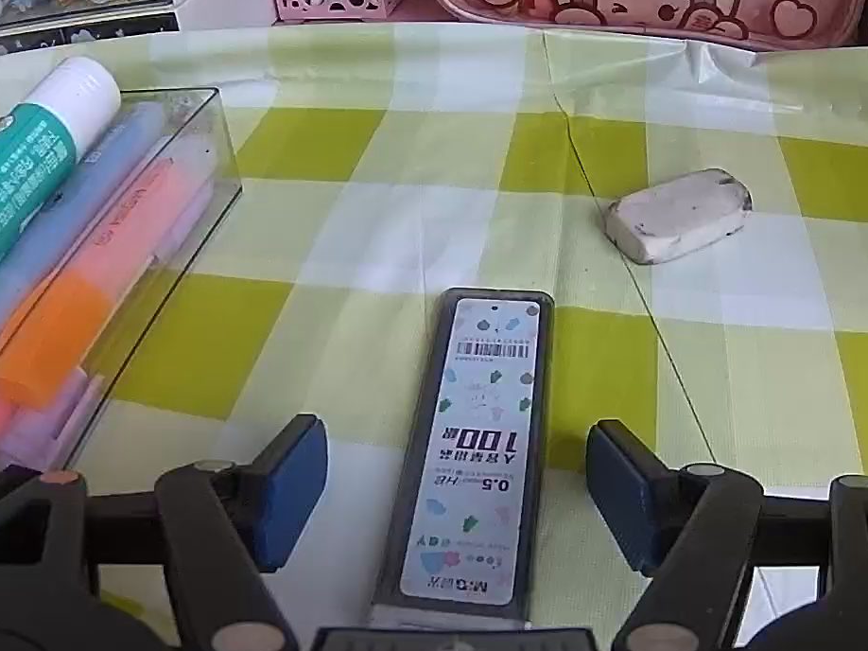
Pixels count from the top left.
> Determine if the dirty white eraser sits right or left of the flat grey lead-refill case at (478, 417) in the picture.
right
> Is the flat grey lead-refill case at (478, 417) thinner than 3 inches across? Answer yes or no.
yes
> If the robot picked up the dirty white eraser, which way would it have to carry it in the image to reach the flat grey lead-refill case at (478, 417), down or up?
down
